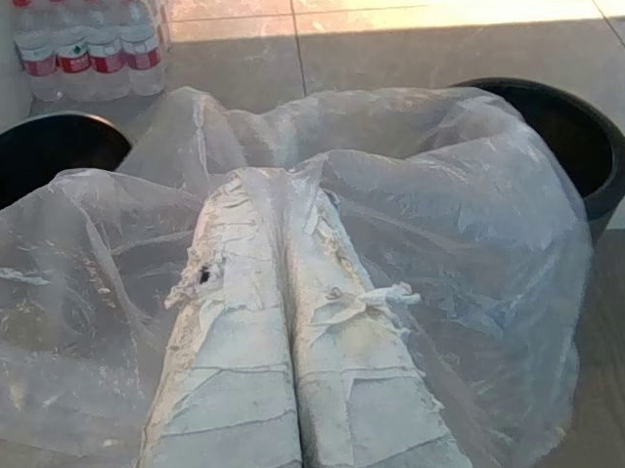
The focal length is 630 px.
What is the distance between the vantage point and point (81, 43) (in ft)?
3.463

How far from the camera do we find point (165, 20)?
118.7cm

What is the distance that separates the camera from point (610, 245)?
0.984 meters

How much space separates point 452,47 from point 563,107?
0.626 metres

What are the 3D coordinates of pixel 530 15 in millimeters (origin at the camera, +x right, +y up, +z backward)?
(437, 449, -1366)

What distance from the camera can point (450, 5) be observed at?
4.530 ft

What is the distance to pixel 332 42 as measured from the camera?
1281 millimetres

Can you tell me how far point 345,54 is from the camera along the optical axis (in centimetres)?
125.8

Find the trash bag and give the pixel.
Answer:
(0, 349)

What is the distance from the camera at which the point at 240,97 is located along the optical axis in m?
1.163

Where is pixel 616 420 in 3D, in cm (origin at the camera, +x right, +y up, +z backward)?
(35.8, -22.4, -81.3)

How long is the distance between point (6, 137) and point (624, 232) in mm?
868

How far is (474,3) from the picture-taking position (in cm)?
138.9
